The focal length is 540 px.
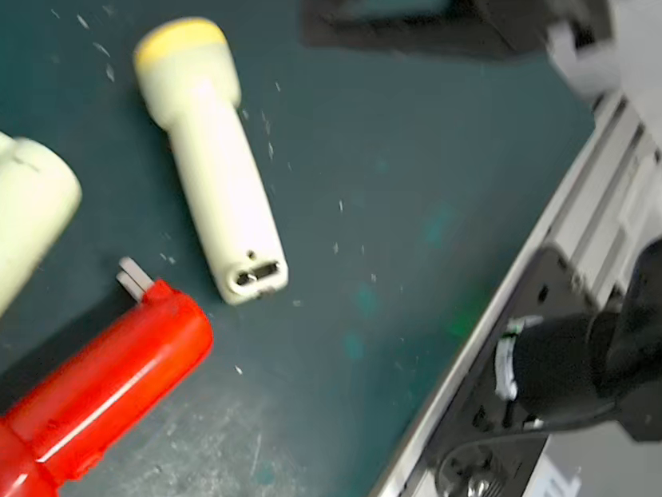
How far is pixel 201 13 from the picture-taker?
304 millimetres

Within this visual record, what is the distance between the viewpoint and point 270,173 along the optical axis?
0.302 m

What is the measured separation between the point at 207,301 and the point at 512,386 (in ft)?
0.649

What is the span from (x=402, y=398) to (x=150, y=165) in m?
0.185

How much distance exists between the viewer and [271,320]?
27.7 centimetres

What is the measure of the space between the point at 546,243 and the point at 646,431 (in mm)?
157

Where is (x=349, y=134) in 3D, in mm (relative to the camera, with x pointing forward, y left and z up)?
(344, -8, 63)

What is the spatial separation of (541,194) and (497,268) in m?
0.082

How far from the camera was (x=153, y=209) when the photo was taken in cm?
25.6

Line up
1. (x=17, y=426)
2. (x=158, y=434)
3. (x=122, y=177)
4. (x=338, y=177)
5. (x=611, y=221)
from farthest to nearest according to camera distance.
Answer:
1. (x=611, y=221)
2. (x=338, y=177)
3. (x=122, y=177)
4. (x=158, y=434)
5. (x=17, y=426)

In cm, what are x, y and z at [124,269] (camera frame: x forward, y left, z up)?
(22.8, 9.2, -0.9)

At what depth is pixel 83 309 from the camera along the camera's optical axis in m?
0.224

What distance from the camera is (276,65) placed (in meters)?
0.325

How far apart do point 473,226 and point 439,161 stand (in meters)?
0.047

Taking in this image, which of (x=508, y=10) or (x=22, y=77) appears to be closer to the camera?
(x=508, y=10)

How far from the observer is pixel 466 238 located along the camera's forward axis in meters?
0.382

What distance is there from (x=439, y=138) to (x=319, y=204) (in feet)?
0.388

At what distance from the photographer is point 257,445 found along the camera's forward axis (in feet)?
0.832

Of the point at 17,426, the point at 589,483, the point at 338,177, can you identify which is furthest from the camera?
the point at 589,483

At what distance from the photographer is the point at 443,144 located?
393mm

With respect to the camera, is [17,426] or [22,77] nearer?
[17,426]

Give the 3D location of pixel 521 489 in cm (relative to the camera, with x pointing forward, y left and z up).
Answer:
(33.5, -11.5, -14.0)

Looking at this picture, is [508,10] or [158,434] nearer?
[508,10]
